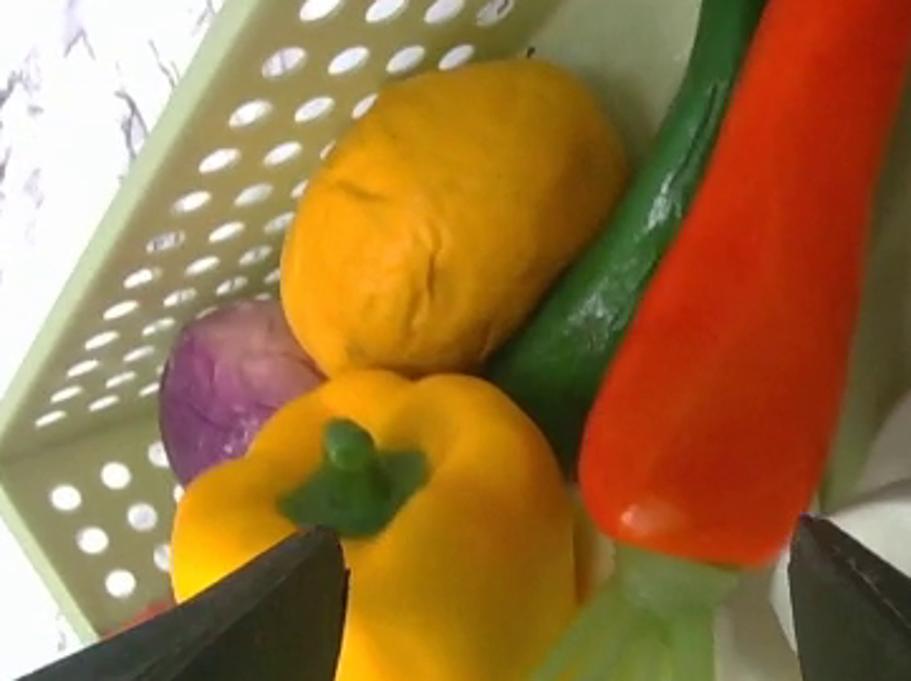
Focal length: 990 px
Tell me if the big yellow fruit is wider than 20 millimetres.
Options: No | Yes
Yes
Estimate the actual length of the big yellow fruit.
Options: 166 millimetres | 81 millimetres
81 millimetres
Distance of the big yellow fruit from the lens?
Options: 115 millimetres | 299 millimetres | 185 millimetres
185 millimetres
Estimate the true distance between the carrot near (712,417) and the big yellow fruit near (450,208).
Options: 66 millimetres | 39 millimetres
66 millimetres
